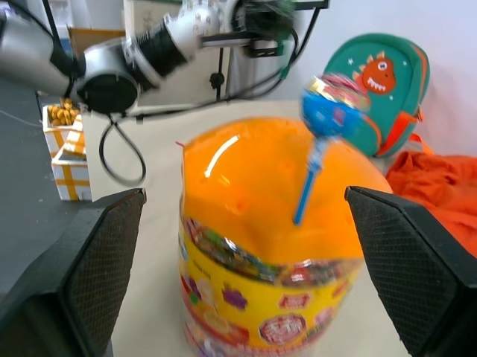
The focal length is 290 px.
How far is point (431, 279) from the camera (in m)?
0.062
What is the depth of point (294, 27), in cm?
27.3
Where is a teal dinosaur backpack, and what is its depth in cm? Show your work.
Position in the image: (386, 65)
Edges: (366, 34), (401, 146)
Size in pixels = sqrt((401 - 366)^2 + (146 - 34)^2) = 117 px
Physical size: about 27.5 cm
Distance = focal length * physical size / size in pixels = 290 * 27.5 / 117 = 68.2 cm
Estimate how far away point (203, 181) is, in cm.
18.2
